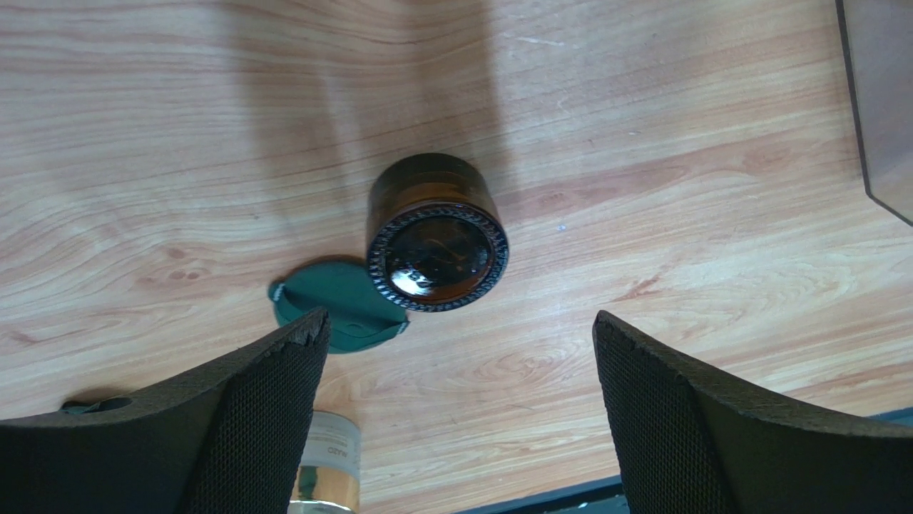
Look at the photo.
From the end effector fingertips to the dark round jar @ (437, 247) it is 25 mm.
